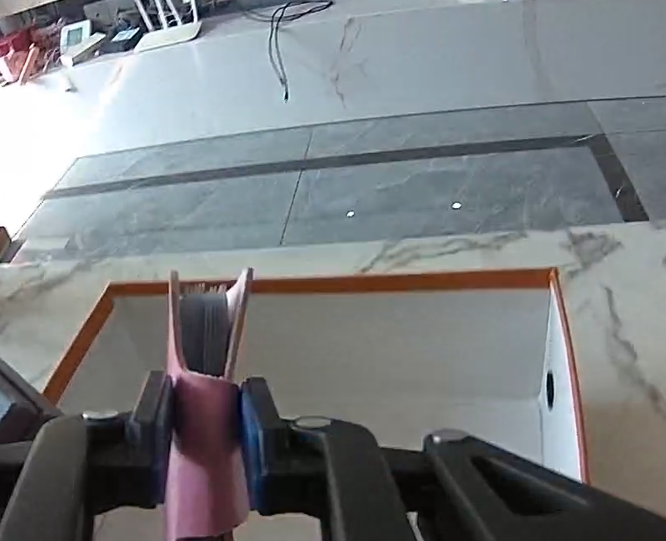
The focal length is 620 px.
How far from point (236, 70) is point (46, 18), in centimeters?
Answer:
77.7 cm
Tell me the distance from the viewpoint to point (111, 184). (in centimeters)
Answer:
166.5 cm
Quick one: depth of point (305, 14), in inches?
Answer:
62.5 in
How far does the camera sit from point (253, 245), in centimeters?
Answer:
132.1 cm
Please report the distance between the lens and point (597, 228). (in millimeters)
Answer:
564 mm
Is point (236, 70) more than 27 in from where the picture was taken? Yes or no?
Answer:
Yes
